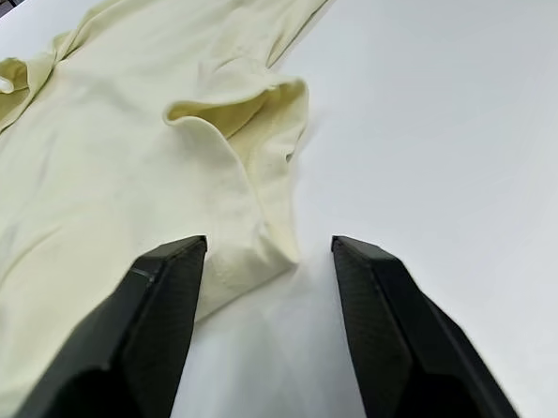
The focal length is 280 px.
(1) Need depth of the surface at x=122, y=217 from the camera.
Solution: 140 millimetres
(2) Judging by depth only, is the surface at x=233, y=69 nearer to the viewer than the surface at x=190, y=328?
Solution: No
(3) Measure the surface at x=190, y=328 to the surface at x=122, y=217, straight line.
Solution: 86 millimetres
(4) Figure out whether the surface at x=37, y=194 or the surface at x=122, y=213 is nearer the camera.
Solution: The surface at x=122, y=213
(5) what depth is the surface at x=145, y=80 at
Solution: 218 millimetres
